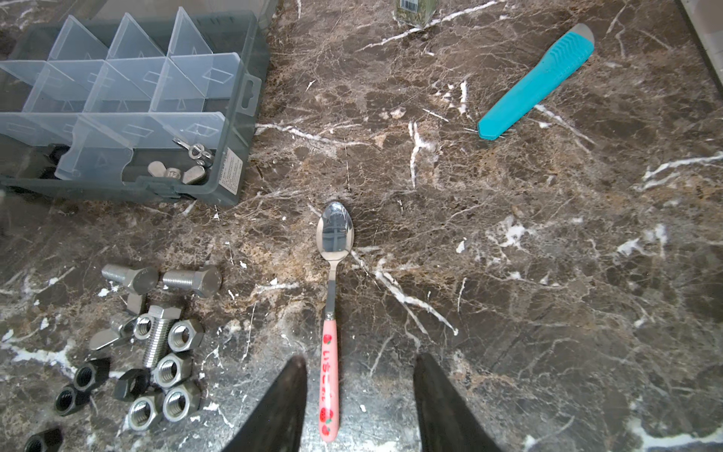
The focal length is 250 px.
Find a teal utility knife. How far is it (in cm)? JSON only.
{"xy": [568, 54], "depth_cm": 25.3}
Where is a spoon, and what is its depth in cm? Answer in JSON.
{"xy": [335, 229], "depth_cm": 22.3}
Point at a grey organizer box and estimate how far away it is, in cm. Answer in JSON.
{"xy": [119, 95], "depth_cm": 27.6}
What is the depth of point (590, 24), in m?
0.278
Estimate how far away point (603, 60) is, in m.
0.264
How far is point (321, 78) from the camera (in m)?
0.299
